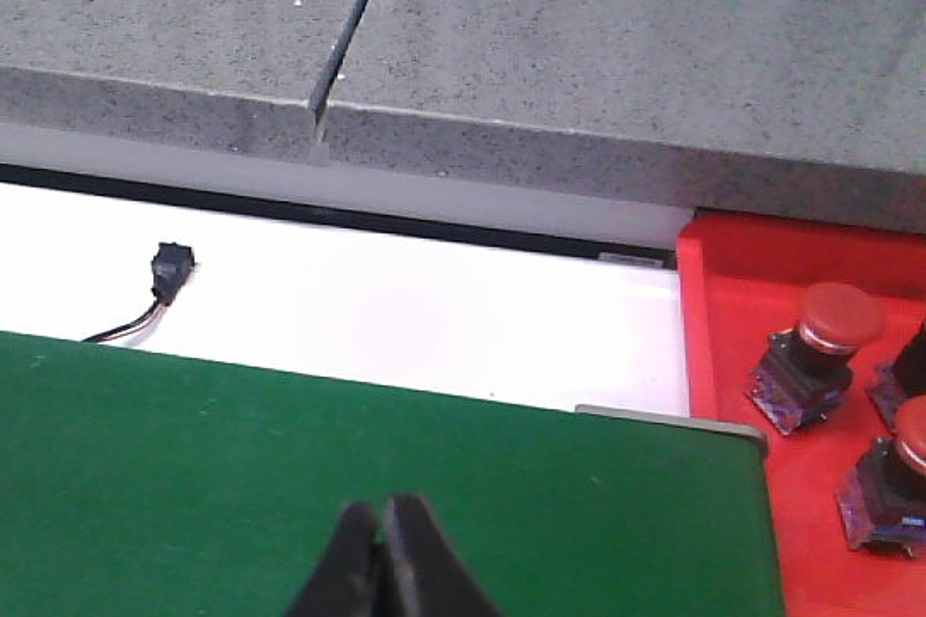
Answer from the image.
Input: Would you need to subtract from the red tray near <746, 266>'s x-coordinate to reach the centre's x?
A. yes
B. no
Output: A.
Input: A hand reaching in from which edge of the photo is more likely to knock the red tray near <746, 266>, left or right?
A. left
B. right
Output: B.
